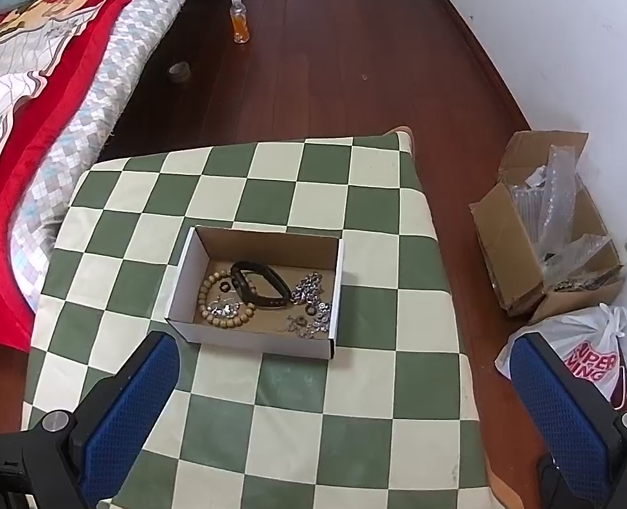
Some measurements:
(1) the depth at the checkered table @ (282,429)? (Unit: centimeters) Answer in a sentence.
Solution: The distance from the camera to the checkered table @ (282,429) is 41.3 centimeters.
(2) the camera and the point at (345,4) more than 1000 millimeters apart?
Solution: yes
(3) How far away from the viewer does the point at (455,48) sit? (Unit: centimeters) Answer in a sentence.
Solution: Seen from the camera, the point at (455,48) lies at a depth of 157.9 centimeters.
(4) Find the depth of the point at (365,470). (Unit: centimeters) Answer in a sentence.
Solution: Along the camera's viewing axis, the point at (365,470) is 38.4 centimeters out.
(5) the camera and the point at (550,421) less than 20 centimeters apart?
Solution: yes
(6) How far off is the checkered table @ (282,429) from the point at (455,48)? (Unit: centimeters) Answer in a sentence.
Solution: The distance from the point at (455,48) to the checkered table @ (282,429) is 176.5 centimeters.
